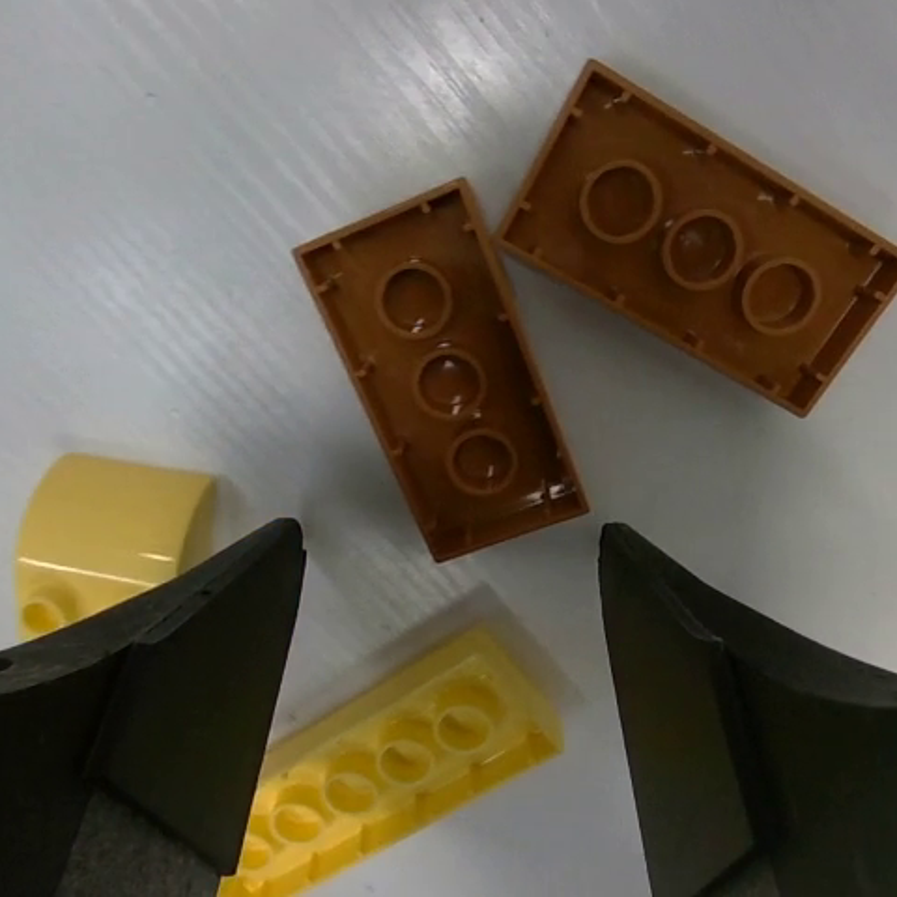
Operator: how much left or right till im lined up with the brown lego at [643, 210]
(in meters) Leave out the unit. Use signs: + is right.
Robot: 0.034
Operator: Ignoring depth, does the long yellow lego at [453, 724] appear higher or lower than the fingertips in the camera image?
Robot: Lower.
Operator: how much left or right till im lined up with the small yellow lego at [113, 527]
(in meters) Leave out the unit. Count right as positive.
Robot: -0.063
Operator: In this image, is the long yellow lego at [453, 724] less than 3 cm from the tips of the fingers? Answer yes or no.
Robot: No.
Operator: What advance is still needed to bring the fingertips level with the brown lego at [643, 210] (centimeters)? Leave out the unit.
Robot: 3.0
